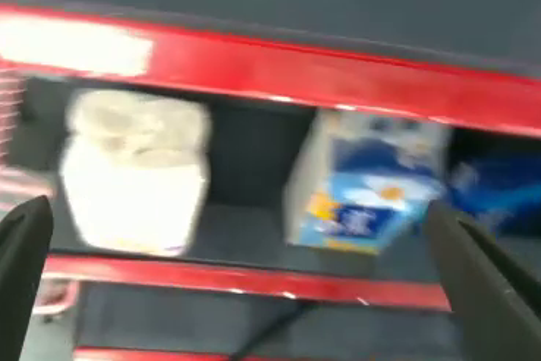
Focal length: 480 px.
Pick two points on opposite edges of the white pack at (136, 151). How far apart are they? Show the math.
Real span ≈ 21.2 cm
Edges: (123, 250), (145, 94)
Span in the image = √((145 - 123)² + (250 - 94)²) = 158 px
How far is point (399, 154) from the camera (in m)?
0.560
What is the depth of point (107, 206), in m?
0.594
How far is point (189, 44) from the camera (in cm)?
31.6
